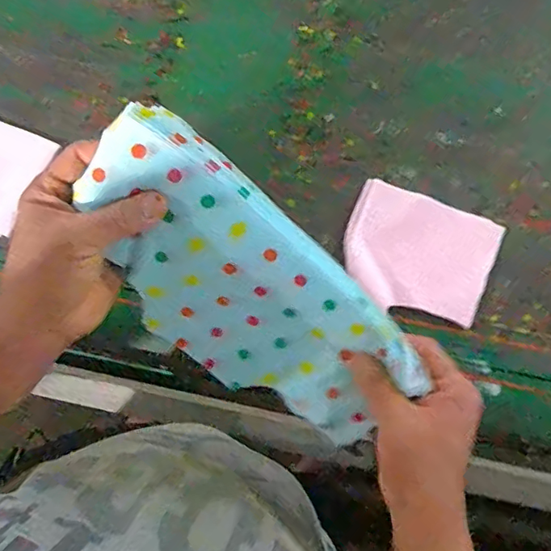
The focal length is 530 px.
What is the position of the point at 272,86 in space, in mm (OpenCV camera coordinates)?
(-3, -231, 645)

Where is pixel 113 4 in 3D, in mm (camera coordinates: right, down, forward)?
(-205, -343, 667)

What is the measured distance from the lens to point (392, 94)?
0.66 metres

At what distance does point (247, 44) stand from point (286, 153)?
0.15m

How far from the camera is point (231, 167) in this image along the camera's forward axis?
369 millimetres

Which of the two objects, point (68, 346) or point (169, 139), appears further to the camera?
point (68, 346)

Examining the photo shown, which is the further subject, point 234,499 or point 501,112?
point 501,112

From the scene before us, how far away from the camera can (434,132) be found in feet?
2.14

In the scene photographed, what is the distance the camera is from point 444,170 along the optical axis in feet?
2.09

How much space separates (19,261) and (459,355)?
44.5 centimetres

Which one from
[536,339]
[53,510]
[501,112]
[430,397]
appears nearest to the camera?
[53,510]

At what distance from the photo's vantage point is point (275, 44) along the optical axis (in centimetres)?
65.1

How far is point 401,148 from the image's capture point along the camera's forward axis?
647 millimetres

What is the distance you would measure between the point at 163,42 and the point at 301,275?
44.9cm

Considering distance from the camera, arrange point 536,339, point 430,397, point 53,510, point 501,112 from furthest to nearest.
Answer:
point 501,112, point 536,339, point 430,397, point 53,510

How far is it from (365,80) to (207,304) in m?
0.41

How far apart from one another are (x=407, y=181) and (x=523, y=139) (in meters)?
0.15

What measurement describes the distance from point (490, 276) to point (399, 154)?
18.1 cm

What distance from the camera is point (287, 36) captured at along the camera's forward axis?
0.65m

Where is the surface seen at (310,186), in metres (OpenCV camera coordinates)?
(0.042, -0.106, 0.625)

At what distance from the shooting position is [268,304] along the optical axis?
39.1 cm

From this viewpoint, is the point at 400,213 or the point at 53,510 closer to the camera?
the point at 53,510

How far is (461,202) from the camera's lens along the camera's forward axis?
0.62 meters
